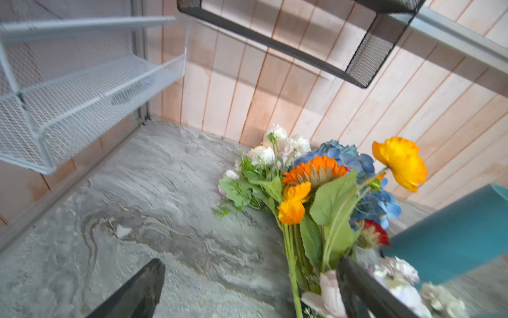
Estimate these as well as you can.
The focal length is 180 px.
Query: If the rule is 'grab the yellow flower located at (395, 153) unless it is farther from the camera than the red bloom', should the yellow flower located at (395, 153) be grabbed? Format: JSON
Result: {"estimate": "yes"}
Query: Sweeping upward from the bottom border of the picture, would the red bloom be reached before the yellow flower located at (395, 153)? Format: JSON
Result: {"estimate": "yes"}
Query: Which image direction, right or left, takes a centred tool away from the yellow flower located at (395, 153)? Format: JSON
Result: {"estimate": "left"}
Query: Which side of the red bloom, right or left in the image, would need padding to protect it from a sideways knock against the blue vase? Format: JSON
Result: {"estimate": "right"}
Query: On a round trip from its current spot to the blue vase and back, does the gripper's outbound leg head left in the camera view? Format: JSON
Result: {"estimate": "no"}
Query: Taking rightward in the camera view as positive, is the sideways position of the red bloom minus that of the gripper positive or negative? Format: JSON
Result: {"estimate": "positive"}
